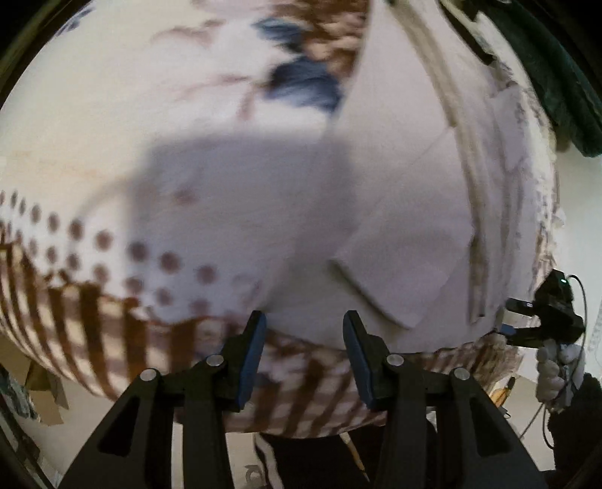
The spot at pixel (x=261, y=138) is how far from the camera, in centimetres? The spot at pixel (x=261, y=138) sits about 13.4 cm away.
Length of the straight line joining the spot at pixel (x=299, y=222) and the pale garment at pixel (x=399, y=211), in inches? Looks like 3.4 in.
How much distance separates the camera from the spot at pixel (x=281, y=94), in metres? That's 0.133 m.
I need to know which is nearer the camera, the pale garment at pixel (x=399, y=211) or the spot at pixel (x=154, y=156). It's the spot at pixel (x=154, y=156).
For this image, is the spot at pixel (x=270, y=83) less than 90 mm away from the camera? No.
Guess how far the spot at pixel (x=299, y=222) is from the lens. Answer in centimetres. Close to 15.4 cm.
